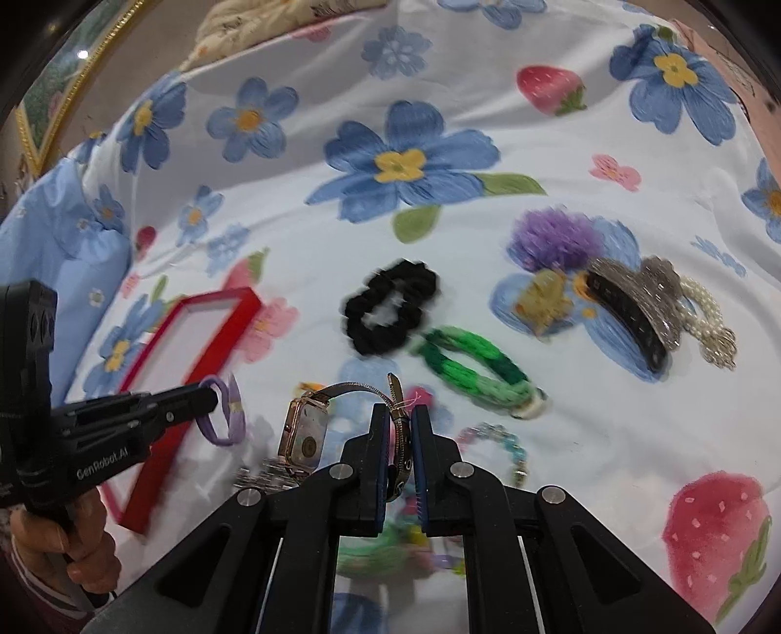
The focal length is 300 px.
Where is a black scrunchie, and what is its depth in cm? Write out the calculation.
Location: (413, 280)
Opposite edges: (353, 343), (430, 270)
Size in the image = sqrt((430 - 353)^2 + (343 - 270)^2) = 106 px
Real size ≈ 8.3 cm
Depth = focal length * real size / size in the image = 300 * 8.3 / 106 = 23.5 cm
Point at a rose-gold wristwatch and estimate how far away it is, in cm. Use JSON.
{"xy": [302, 441], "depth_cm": 12.9}
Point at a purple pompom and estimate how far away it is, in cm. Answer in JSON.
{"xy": [549, 238], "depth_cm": 21.9}
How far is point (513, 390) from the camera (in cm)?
16.1
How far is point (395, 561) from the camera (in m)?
0.12
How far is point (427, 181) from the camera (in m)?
0.36
